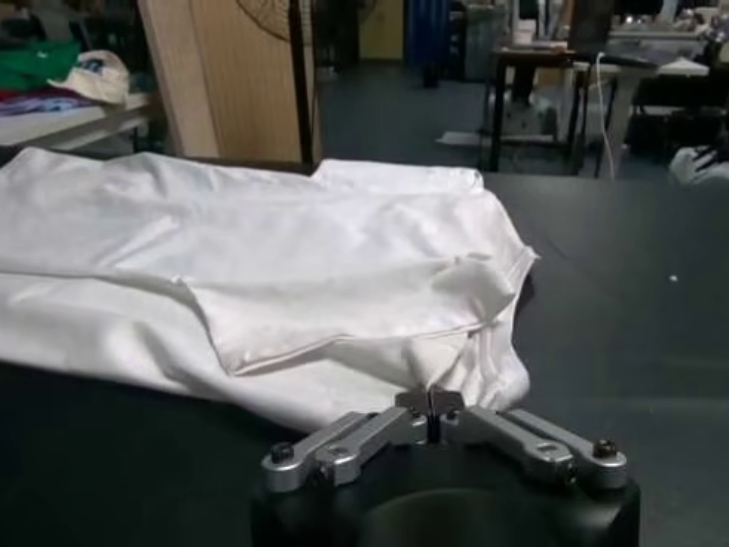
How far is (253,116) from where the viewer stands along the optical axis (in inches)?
77.00

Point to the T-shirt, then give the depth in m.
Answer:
(269, 268), 0.369 m

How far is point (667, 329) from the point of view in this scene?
302 millimetres

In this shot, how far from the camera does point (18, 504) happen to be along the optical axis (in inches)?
8.94

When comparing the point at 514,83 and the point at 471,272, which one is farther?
the point at 514,83

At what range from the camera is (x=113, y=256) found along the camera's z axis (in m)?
0.40

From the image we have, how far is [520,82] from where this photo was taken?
3.44 metres

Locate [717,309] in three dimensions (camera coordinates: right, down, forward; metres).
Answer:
(0.244, 0.025, 0.316)

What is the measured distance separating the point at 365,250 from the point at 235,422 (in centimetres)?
16.9

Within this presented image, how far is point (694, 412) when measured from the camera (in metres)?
0.24

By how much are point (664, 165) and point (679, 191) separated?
9.838 feet

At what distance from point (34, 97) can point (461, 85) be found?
16.788 feet

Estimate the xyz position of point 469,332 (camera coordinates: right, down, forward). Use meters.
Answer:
(0.062, 0.034, 0.281)

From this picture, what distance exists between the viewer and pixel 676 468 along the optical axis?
21.4 centimetres

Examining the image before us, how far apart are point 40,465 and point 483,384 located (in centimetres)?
22.2

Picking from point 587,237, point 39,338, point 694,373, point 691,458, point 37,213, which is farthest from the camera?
point 37,213

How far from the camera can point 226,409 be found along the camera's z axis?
0.27m

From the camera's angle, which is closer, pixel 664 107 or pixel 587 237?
pixel 587 237
